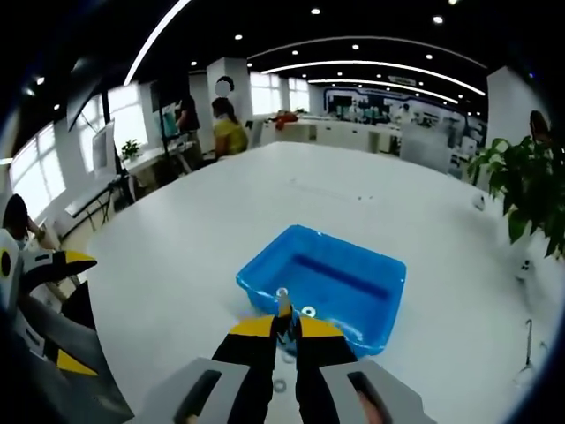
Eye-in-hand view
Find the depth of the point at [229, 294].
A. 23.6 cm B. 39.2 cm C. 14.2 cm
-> A. 23.6 cm
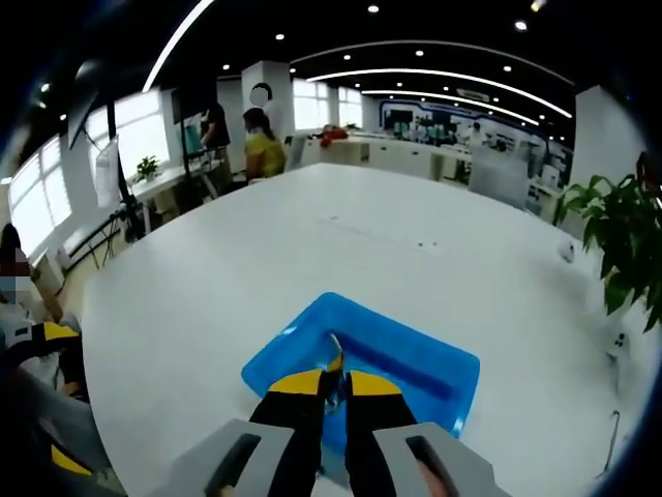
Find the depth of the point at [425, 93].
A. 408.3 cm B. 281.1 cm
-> A. 408.3 cm
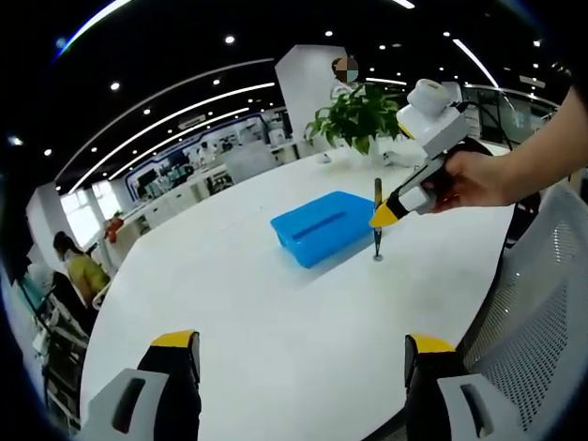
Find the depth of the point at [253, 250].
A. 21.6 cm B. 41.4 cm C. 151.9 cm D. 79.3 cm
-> B. 41.4 cm
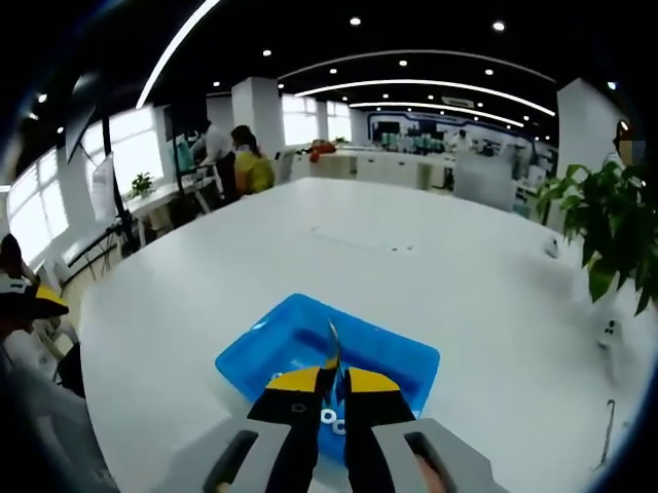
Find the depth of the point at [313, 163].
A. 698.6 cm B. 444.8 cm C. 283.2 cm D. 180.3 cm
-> C. 283.2 cm
